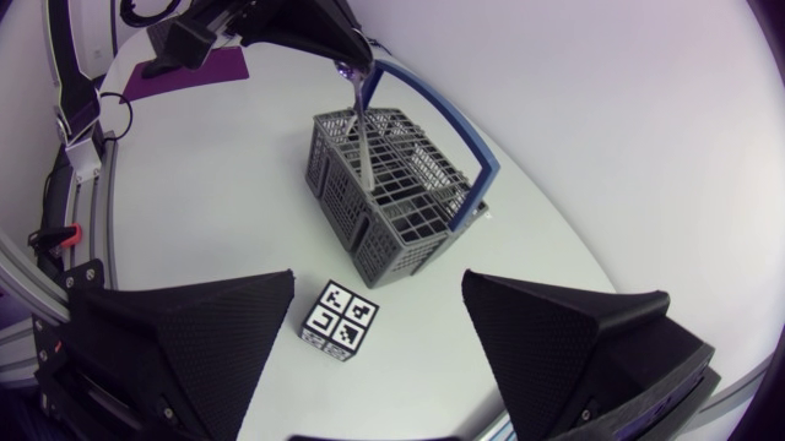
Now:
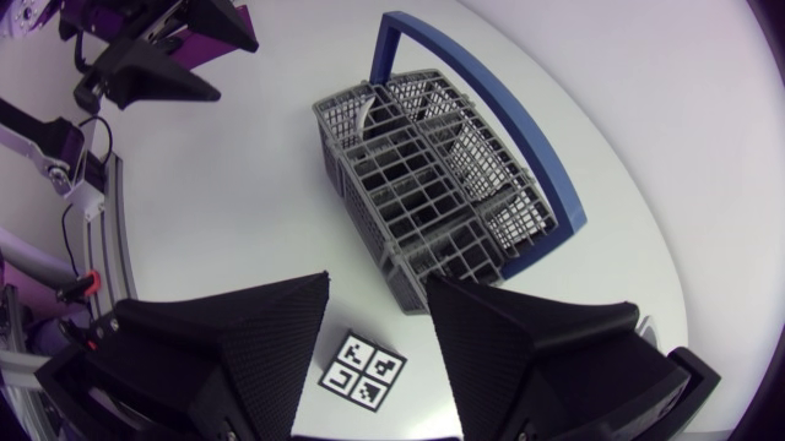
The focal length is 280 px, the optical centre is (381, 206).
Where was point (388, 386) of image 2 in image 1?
[364, 329]
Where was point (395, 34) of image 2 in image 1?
[379, 75]
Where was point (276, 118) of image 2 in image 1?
[264, 136]
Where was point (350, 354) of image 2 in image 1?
[331, 299]
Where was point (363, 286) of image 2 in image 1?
[334, 264]
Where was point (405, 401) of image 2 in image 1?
[374, 368]
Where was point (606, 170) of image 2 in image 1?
[531, 202]
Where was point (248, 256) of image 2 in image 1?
[234, 234]
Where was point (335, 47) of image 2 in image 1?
[313, 93]
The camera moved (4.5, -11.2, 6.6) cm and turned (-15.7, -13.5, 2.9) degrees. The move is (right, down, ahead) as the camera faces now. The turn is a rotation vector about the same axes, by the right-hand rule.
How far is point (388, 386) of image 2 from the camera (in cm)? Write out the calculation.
Match in image 1: (364, 329)
Lens distortion: too large to triangulate
Depth by eye: about 20.9 cm
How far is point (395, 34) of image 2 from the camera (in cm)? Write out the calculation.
Match in image 1: (379, 75)
Lens distortion: too large to triangulate
Depth by eye: about 19.9 cm
